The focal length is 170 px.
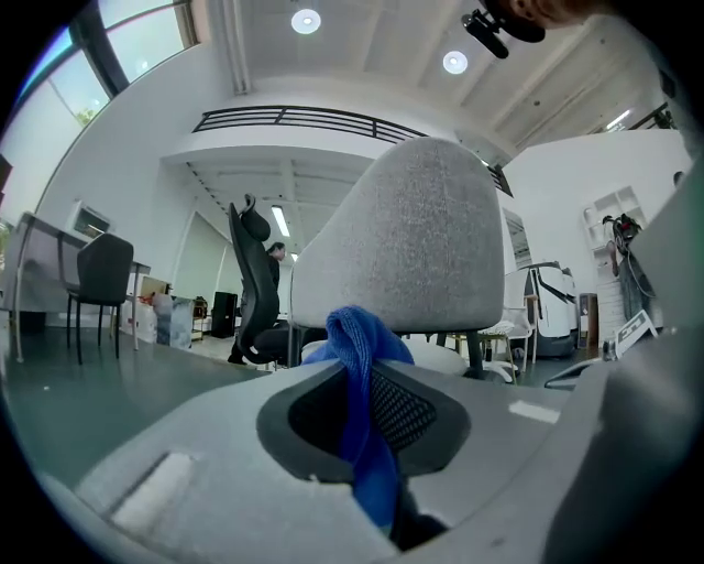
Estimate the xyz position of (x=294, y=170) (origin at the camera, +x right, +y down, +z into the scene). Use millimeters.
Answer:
(-934, -1689, 2214)

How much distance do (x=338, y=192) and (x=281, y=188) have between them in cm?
102.6

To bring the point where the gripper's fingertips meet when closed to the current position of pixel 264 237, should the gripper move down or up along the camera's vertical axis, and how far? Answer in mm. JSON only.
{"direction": "up", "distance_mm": 320}

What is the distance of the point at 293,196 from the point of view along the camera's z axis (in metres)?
2.66

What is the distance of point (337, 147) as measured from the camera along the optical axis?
1695 millimetres

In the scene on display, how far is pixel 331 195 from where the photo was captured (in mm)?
2809

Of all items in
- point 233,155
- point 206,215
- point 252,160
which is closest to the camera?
point 233,155

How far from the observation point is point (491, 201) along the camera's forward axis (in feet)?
0.65

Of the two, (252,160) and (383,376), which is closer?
(383,376)

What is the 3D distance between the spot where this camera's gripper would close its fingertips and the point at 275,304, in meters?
0.88

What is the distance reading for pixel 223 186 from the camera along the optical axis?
238.7 cm

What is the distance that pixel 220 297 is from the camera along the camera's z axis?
326.2 centimetres

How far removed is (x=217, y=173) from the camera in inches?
80.68

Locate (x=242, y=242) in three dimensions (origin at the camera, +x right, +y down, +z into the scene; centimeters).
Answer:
(-46.5, -15.2, 60.4)

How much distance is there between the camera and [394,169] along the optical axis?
189mm

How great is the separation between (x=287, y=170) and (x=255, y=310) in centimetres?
233.9

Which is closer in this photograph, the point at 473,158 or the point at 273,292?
the point at 473,158

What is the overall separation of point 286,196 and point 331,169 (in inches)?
37.69

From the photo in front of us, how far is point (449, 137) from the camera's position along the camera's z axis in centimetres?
279.8

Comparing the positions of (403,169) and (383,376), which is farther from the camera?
(403,169)

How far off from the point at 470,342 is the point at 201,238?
4452mm

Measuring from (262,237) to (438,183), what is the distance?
3.364 feet

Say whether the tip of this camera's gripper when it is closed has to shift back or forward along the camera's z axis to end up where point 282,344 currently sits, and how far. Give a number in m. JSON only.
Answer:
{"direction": "forward", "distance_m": 0.442}

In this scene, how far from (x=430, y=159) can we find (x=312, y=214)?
3632 mm

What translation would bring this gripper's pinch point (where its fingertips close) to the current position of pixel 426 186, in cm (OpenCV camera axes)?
(8.1, -16.9, 7.2)

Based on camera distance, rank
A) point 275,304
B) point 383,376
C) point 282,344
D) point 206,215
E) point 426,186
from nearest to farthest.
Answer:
1. point 383,376
2. point 426,186
3. point 282,344
4. point 275,304
5. point 206,215

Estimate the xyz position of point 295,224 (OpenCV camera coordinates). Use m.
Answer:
(-1.419, -1.323, 3.736)
